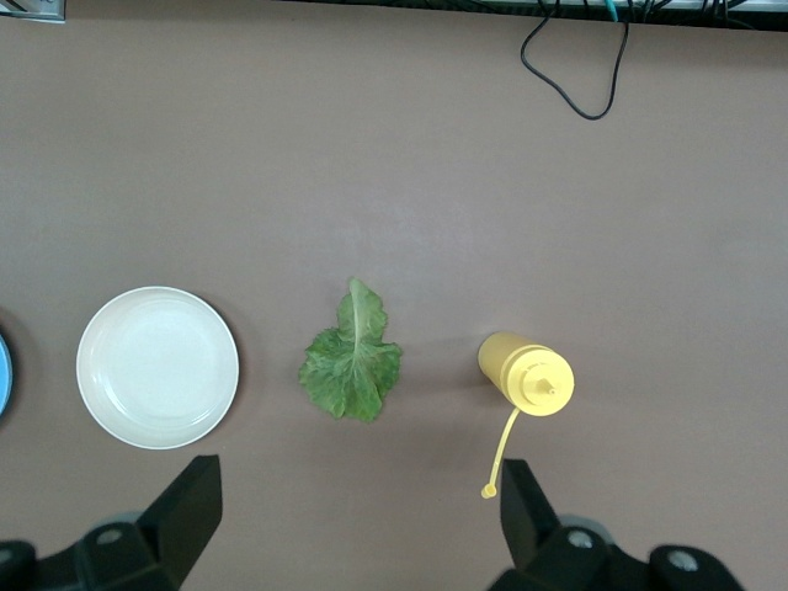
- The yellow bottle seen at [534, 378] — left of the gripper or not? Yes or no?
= No.
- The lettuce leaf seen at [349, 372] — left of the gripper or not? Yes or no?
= Yes.
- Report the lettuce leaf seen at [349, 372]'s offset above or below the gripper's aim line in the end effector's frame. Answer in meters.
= down by 0.079
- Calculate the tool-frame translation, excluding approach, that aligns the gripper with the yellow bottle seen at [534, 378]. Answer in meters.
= right by 0.136, then down by 0.042
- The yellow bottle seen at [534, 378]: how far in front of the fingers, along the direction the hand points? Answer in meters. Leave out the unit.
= 0.255
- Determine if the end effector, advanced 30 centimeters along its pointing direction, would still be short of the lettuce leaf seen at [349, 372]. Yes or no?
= Yes.
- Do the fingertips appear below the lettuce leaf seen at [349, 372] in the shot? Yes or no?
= Yes.
